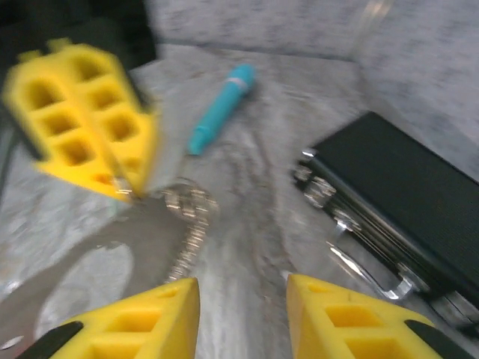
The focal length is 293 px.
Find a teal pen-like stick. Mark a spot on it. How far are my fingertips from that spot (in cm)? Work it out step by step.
Where the fingertips would meet: at (243, 290), depth ~ 9.3 cm
Teal pen-like stick: at (221, 108), depth ~ 45.6 cm
Forward = object depth - fingertip depth = 45.6 - 9.3 = 36.3 cm
Right of the fingertips ~ -3.1 cm
Down from the fingertips ~ -14.6 cm
Distance = sqrt(forward**2 + right**2 + down**2) = sqrt(36.3**2 + (-3.1)**2 + (-14.6)**2) = 39.2 cm
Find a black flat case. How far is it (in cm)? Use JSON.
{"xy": [404, 194], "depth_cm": 36.9}
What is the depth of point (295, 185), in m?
0.418
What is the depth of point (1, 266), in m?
0.269
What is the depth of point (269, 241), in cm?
35.5
